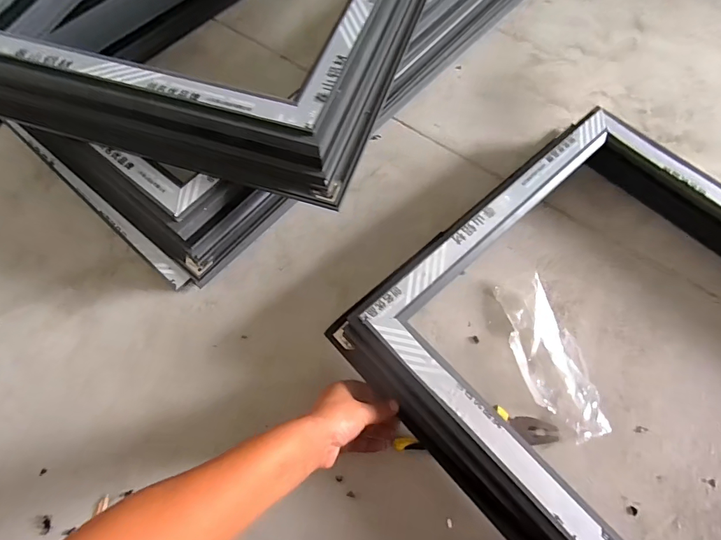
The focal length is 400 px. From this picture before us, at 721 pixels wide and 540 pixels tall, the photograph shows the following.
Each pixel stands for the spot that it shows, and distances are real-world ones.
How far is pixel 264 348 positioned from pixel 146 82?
340 millimetres

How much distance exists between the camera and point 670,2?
32.01 inches

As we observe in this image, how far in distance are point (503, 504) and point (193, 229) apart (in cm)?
44.5

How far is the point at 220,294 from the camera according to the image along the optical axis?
586 millimetres

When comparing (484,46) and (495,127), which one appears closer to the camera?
(495,127)

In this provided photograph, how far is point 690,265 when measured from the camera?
57.1cm

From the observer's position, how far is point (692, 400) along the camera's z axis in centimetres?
50.9

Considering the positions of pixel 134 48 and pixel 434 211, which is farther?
pixel 134 48

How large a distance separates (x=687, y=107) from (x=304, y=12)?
0.738 metres

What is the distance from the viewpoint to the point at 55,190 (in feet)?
2.153

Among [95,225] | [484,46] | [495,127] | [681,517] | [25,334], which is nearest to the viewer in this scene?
[681,517]

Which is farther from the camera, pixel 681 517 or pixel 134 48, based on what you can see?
pixel 134 48

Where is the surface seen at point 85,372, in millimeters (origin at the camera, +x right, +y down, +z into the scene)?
(-364, 136, 533)

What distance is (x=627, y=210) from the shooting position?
0.614 m

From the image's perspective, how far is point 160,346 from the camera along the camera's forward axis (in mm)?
550

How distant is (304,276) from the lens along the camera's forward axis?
0.586 meters

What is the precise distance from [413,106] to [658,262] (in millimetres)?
458

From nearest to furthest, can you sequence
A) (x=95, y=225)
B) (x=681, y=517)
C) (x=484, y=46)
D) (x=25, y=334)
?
1. (x=681, y=517)
2. (x=25, y=334)
3. (x=95, y=225)
4. (x=484, y=46)

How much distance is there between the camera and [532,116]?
686 mm

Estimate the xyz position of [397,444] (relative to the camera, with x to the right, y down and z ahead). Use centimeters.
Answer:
(4.4, 20.9, 47.9)

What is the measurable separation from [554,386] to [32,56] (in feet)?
2.361

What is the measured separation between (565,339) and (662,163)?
27.4 centimetres

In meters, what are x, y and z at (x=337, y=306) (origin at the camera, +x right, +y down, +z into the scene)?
(-0.033, 0.052, 0.565)
